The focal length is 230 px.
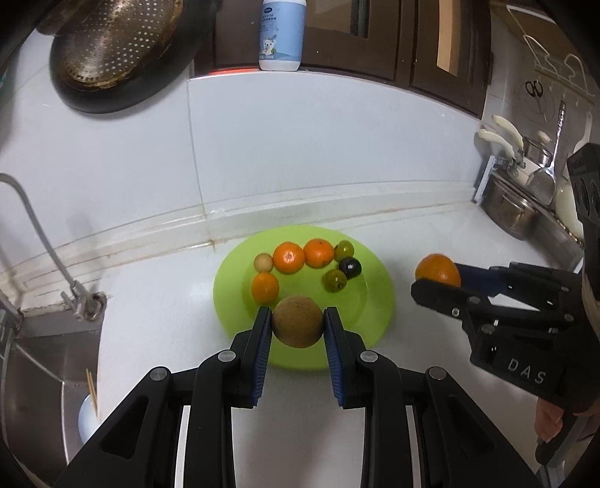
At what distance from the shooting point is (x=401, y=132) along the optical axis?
1.119 feet

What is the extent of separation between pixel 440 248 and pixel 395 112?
25.4 cm

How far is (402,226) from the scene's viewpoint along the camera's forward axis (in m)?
0.407

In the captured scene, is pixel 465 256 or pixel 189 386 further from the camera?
pixel 465 256

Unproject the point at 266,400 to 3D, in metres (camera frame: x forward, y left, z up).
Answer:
(0.185, 0.029, -0.137)

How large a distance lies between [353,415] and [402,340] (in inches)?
4.14

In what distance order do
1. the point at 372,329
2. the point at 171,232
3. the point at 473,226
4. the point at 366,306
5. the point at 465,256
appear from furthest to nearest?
the point at 473,226 → the point at 465,256 → the point at 171,232 → the point at 366,306 → the point at 372,329

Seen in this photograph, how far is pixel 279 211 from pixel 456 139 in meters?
0.442

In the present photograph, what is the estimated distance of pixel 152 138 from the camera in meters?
0.224

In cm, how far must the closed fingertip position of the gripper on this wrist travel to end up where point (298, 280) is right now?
16.1

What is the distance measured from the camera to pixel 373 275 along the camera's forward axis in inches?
11.36

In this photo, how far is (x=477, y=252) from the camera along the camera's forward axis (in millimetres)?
363

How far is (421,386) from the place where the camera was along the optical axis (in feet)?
0.203

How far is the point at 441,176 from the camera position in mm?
450

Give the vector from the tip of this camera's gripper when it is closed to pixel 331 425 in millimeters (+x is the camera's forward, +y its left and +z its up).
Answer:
(37, -31, -121)

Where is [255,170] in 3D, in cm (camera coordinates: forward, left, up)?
(31.1, 6.0, 12.1)

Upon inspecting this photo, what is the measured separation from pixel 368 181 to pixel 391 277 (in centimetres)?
18.8

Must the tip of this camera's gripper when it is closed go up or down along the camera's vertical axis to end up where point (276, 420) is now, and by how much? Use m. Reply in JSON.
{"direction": "down", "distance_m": 0.116}

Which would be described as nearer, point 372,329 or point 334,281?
point 372,329

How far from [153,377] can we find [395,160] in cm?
45.3

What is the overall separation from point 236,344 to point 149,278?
0.898 feet

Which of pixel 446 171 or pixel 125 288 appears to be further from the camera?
pixel 446 171

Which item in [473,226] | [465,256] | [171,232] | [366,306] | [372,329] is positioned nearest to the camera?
[372,329]

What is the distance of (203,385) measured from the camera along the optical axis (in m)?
0.060

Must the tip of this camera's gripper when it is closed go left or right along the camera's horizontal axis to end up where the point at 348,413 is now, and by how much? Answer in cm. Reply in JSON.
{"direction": "right", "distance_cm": 4.8}

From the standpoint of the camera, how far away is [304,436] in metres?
0.159

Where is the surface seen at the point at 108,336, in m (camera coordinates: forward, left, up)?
(0.208, 0.241, -0.104)
